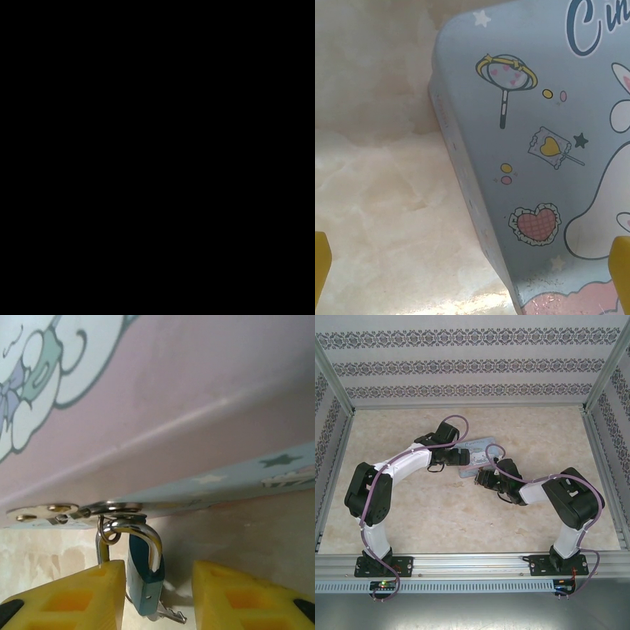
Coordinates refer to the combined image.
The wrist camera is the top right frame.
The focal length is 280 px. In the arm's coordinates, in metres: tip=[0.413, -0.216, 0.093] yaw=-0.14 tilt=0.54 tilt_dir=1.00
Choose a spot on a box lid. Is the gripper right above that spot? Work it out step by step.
Box lid: pixel (586, 151)
Spot straight below the gripper: (438, 207)
Gap right in the image ≈ 0.044 m
Gap up in the image ≈ 0.033 m
Image right, in the arm's axes = (cos(yaw), sin(yaw)) = (cos(-0.14), sin(-0.14)) = (0.990, -0.140)
Image up, in the arm's axes = (-sin(yaw), cos(yaw)) = (0.140, 0.990)
Move = gap right × image right + gap up × image up = 0.044 × (0.990, -0.140) + 0.033 × (0.140, 0.990) = (0.048, 0.027) m
New position = tip + move = (0.413, -0.216) + (0.048, 0.027) = (0.461, -0.189) m
Length of the move = √(0.048² + 0.027²) = 0.055 m
Lined up (within 0.02 m)? 0.055 ≥ 0.02, so no
